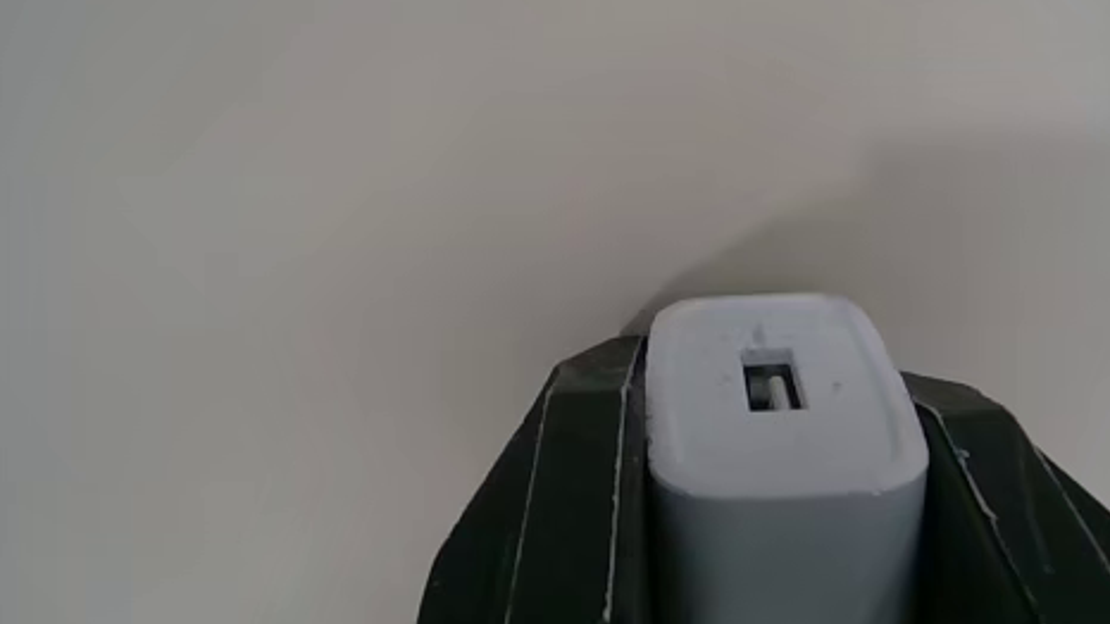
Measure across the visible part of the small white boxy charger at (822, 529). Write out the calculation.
True size ≈ 2.0 cm
Edges: (658, 529), (918, 529)
Size in the image = 918 - 658 = 260 px
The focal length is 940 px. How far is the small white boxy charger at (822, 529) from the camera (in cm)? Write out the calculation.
Distance = focal length * true size / size in the image = 940 * 2.0 / 260 = 7.2 cm
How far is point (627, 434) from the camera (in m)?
0.076
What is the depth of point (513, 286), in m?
0.106
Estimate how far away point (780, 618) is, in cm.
7.4
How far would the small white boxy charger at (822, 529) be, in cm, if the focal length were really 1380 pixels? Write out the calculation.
Distance = focal length * true size / size in the image = 1380 * 2.0 / 260 = 10.6 cm
